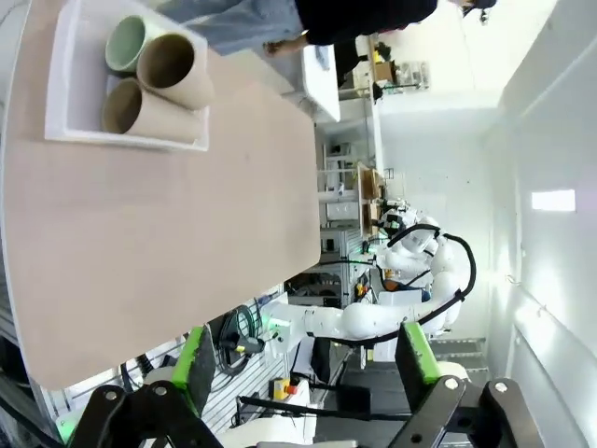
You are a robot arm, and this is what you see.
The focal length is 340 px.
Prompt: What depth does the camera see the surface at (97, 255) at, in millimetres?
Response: about 421 mm

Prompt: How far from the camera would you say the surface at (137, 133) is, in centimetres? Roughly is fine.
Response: about 41 cm

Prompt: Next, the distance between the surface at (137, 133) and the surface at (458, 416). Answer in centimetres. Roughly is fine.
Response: about 46 cm

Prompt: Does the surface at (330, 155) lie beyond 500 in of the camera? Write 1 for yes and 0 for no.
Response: 0

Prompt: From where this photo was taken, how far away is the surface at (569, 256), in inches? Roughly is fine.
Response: about 96 in

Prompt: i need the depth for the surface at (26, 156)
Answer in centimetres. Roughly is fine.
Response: about 31 cm

